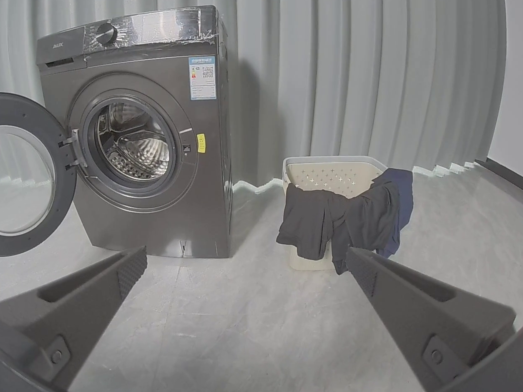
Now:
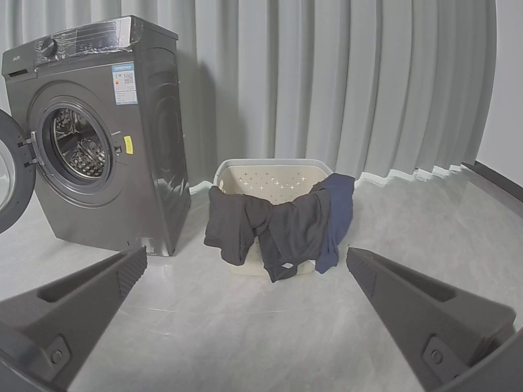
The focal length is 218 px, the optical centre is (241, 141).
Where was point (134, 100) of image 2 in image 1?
[212, 96]
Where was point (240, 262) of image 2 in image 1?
[319, 256]
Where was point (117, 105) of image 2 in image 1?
[192, 101]
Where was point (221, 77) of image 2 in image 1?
[265, 75]
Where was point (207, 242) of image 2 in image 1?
[280, 239]
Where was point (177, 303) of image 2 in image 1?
[247, 305]
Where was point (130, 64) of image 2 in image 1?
[211, 57]
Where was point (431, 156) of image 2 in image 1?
[449, 153]
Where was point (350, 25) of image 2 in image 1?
[382, 29]
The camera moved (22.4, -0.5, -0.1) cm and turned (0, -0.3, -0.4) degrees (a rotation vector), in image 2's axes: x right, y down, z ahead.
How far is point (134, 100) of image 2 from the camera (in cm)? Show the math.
Match in image 1: (212, 96)
Lens distortion: too large to triangulate
Depth by eye: about 55.6 cm
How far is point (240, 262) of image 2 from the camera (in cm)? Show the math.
Match in image 1: (319, 256)
Lens distortion: too large to triangulate
Depth by eye: about 55.0 cm
